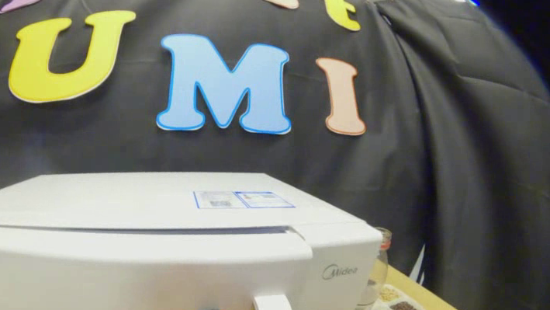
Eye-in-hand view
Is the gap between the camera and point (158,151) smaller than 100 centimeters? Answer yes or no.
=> Yes.
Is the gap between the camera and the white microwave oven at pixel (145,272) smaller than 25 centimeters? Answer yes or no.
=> Yes.
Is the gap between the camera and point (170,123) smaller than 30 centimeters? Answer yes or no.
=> No.
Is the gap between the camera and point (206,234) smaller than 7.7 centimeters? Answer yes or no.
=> No.
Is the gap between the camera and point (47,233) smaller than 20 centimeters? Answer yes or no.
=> Yes.
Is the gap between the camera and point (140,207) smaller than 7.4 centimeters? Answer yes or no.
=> No.
